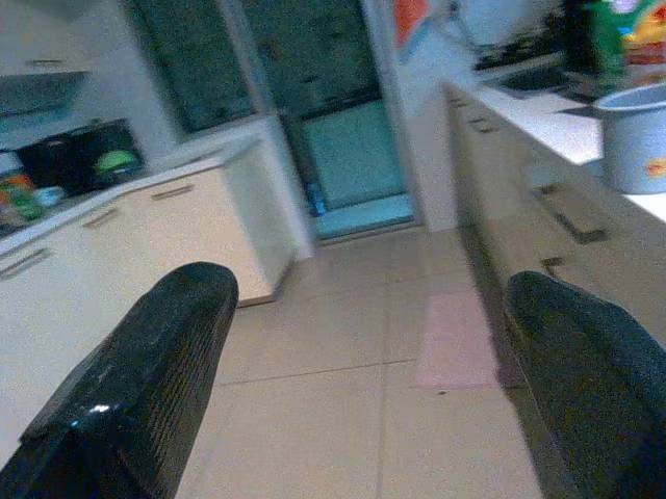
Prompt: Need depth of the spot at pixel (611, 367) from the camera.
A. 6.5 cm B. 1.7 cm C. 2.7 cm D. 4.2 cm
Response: A. 6.5 cm

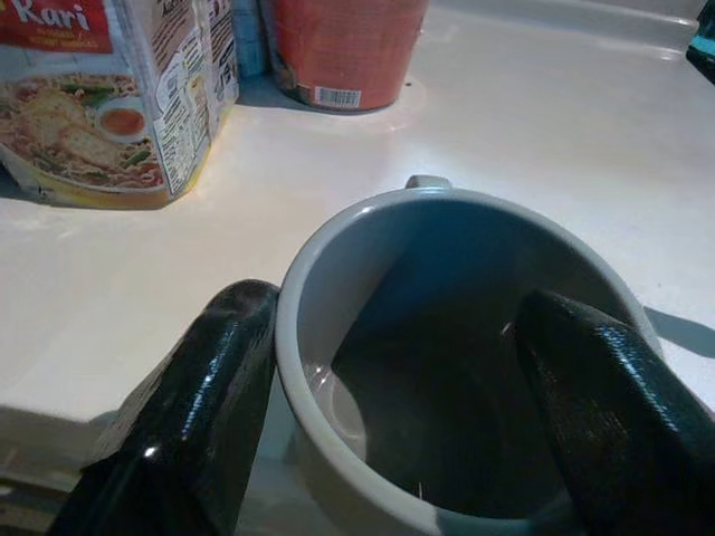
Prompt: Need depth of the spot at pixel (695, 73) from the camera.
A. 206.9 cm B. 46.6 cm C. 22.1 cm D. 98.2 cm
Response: B. 46.6 cm

